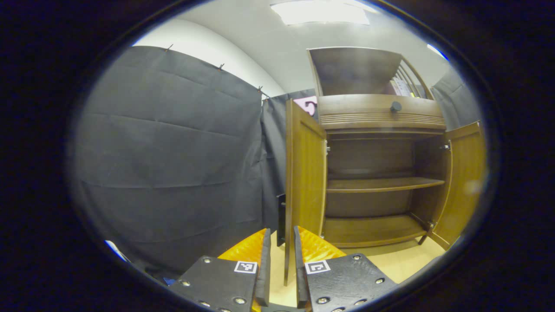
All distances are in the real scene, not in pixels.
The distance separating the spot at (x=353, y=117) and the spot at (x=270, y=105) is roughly 1352 millimeters.
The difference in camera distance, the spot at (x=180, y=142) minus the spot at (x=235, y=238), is -198 millimeters.
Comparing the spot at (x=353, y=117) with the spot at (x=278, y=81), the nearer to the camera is the spot at (x=353, y=117).
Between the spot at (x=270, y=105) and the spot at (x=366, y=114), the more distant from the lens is the spot at (x=270, y=105).
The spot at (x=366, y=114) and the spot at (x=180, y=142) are 1007 millimeters apart.
